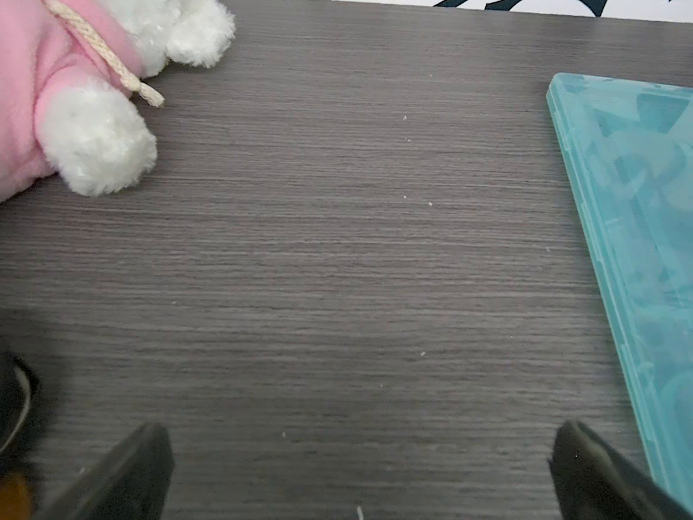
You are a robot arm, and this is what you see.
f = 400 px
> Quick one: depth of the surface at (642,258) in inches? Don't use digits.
Eight inches.
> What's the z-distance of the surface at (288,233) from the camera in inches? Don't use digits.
Eight inches.
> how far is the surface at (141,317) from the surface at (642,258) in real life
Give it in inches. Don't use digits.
Ten inches.
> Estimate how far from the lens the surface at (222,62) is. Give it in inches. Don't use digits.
Eleven inches.
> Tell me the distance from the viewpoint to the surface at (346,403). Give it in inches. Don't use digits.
Six inches.
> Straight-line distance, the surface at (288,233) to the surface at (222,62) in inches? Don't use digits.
Six inches.
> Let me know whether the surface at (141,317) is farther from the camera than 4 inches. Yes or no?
Yes.
